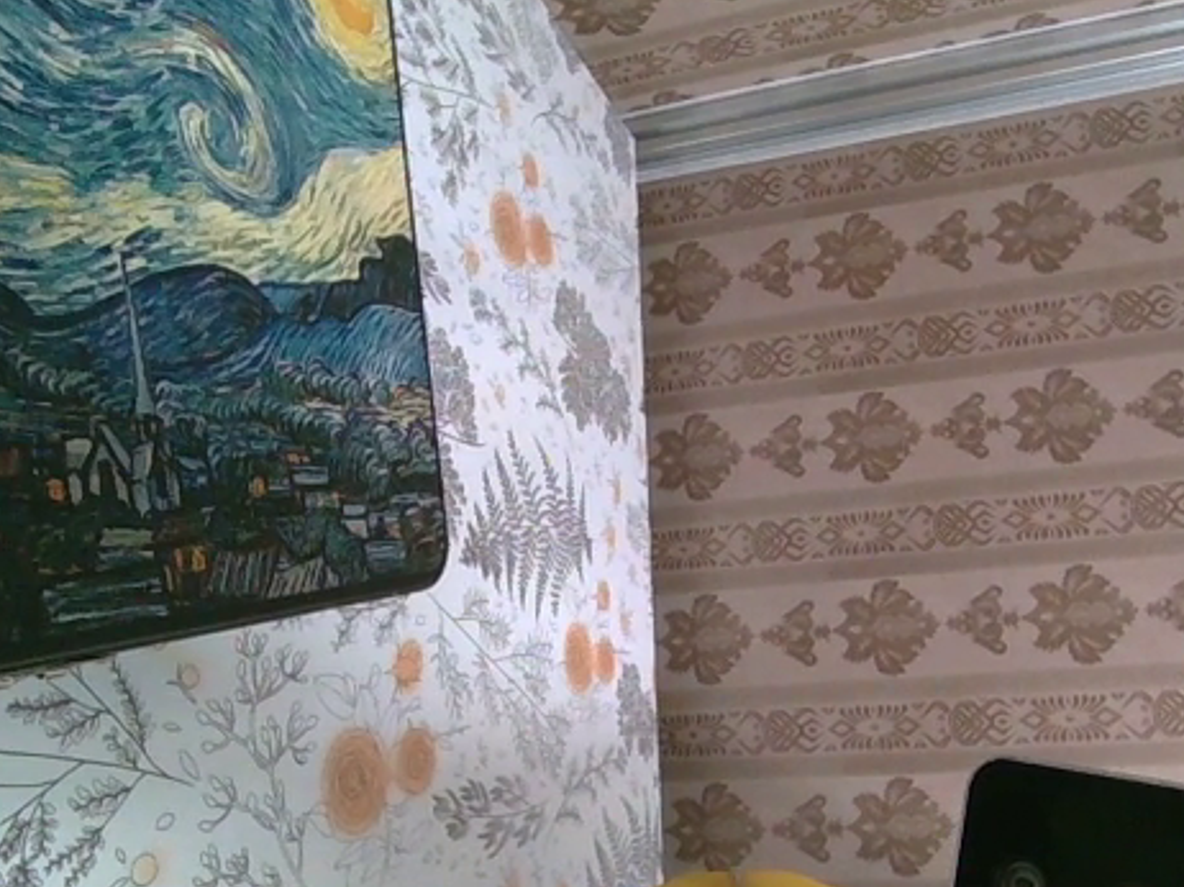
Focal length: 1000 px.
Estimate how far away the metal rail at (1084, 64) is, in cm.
67.5
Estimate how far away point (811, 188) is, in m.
0.781
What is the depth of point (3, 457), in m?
0.151
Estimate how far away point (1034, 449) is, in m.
0.714
